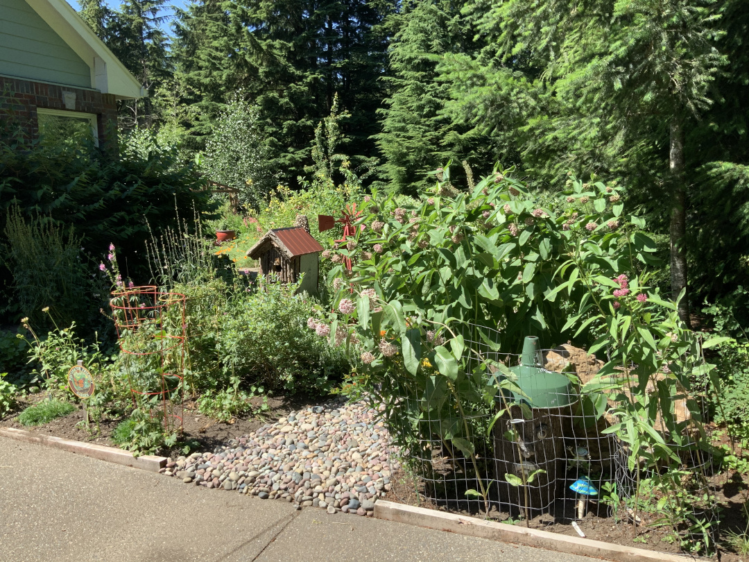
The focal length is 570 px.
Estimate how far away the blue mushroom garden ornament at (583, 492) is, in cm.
315.8
